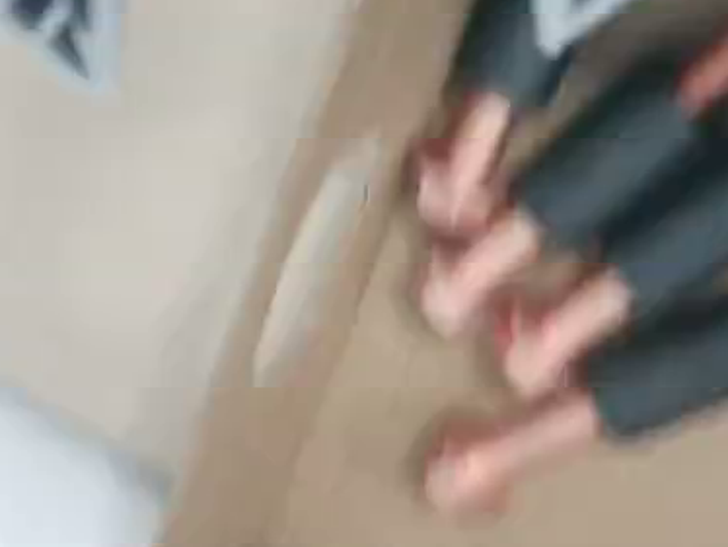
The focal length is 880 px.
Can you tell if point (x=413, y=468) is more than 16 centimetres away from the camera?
yes
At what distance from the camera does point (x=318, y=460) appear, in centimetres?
Approximately 24.8 centimetres.
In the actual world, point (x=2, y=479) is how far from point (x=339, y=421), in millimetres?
I get 106 millimetres.
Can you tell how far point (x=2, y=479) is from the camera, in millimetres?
266 millimetres.
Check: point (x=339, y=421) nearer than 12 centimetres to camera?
no
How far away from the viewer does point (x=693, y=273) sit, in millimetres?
Looks like 188 millimetres.
